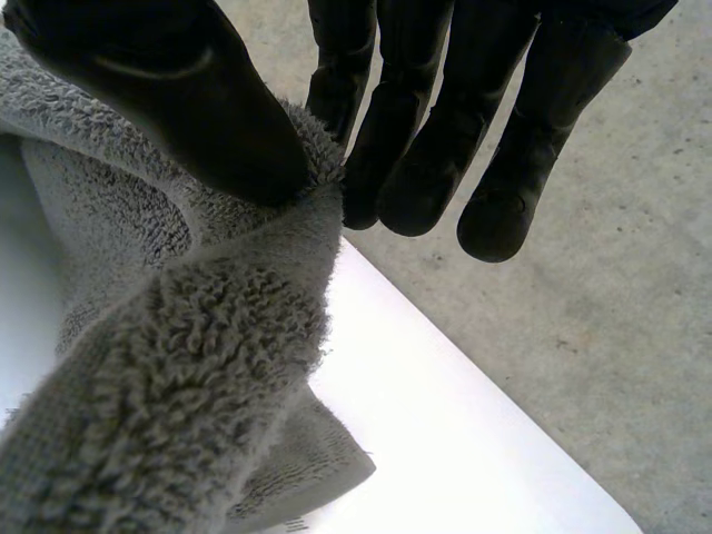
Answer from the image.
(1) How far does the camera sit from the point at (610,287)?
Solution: About 55.9 cm.
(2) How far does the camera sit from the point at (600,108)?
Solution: About 54.5 cm.
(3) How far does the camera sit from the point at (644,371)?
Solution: About 55.2 cm.
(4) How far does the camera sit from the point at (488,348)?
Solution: About 63.1 cm.
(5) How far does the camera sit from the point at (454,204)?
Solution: About 63.2 cm.
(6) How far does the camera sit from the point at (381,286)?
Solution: About 64.0 cm.
